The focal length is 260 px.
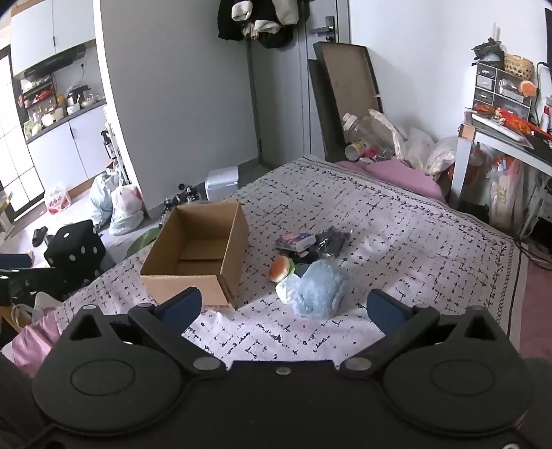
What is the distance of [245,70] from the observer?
4.907 feet

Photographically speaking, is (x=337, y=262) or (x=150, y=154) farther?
(x=150, y=154)

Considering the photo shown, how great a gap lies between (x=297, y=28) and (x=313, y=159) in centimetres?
89.5

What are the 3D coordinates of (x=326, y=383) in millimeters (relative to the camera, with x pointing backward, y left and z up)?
(-50, -10, -35)

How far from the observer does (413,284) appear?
16.22 inches

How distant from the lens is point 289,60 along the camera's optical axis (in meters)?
1.27

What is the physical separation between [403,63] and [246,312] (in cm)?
113.0

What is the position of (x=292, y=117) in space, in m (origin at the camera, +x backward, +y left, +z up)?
(-1.506, -0.054, 0.688)

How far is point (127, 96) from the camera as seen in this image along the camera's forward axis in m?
1.06

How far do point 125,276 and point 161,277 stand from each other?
0.20 meters

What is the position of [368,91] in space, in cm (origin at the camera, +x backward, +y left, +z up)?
(-101.6, -38.8, 62.5)

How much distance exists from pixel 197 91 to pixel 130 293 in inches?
51.78

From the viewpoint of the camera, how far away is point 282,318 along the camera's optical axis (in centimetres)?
39.4

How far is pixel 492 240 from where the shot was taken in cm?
47.1

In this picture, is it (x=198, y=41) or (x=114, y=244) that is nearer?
(x=198, y=41)

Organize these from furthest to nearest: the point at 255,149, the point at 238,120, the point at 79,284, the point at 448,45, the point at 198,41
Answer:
the point at 255,149
the point at 238,120
the point at 198,41
the point at 79,284
the point at 448,45

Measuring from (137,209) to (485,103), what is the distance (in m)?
1.80

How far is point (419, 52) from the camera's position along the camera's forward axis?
0.78 metres

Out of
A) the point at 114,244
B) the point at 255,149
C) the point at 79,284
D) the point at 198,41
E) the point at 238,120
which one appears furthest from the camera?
the point at 255,149

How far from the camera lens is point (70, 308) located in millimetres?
419

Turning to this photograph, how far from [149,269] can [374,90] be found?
1.15 meters

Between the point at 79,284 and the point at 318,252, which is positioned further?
the point at 79,284

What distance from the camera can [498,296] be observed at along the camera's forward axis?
363 mm
